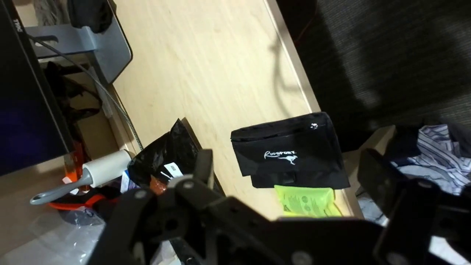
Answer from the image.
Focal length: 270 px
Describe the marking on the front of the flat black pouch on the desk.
white lettering with a small white logo

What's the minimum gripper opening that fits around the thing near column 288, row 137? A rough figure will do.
~100 millimeters.

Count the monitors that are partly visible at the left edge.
one

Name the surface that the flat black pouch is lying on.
a light wooden desk

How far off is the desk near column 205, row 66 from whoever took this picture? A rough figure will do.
~461 millimeters.

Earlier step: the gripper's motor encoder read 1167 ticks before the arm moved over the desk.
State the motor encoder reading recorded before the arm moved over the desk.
1167 ticks

